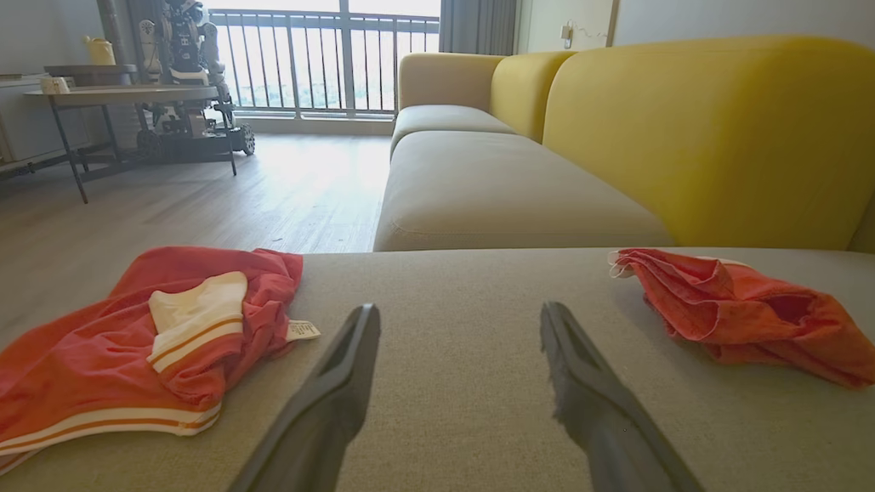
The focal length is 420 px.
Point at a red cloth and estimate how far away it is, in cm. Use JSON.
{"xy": [758, 318], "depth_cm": 29.9}
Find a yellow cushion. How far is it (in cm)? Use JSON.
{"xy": [735, 128], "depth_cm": 70.4}
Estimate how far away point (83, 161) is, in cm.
226.0
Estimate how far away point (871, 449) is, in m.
0.265
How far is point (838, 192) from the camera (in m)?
0.699
